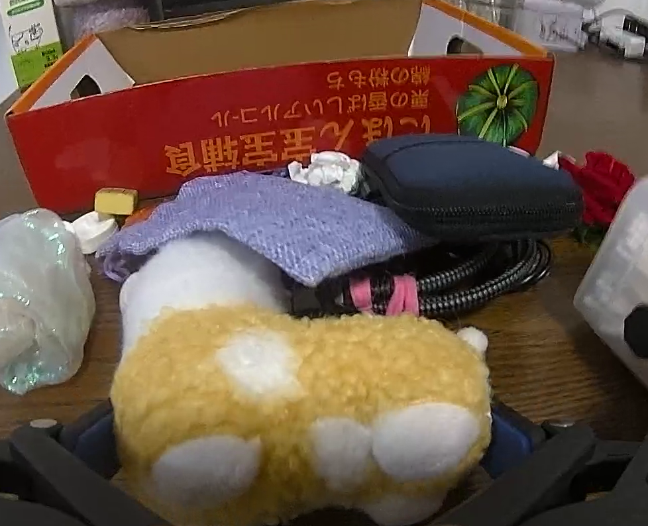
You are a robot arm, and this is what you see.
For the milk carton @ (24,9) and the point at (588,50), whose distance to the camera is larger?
It's the point at (588,50).
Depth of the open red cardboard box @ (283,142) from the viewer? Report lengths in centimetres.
About 27.6 cm from the camera.
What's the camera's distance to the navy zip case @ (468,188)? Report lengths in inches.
I'd estimate 6.6 in.
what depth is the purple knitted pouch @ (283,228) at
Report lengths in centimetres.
Close to 16.0 cm.
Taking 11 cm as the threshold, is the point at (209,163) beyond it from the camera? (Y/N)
Y
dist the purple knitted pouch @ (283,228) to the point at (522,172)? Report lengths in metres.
The distance is about 0.093 m.
